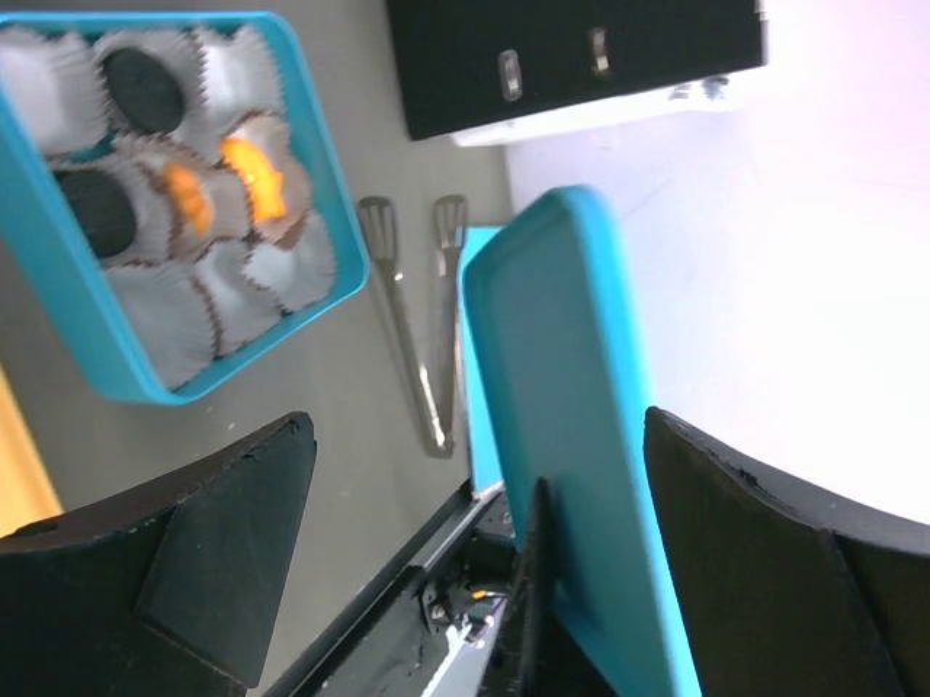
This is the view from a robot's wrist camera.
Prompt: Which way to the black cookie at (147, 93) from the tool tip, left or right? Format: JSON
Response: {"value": "left"}

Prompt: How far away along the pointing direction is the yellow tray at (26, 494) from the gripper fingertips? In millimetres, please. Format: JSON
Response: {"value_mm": 39}

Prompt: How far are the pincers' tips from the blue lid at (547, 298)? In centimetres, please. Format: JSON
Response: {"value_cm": 8.3}

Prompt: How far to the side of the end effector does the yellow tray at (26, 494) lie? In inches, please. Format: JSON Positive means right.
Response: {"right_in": -8.7}

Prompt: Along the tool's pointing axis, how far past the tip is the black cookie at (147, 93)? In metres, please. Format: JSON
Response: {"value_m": 0.230}

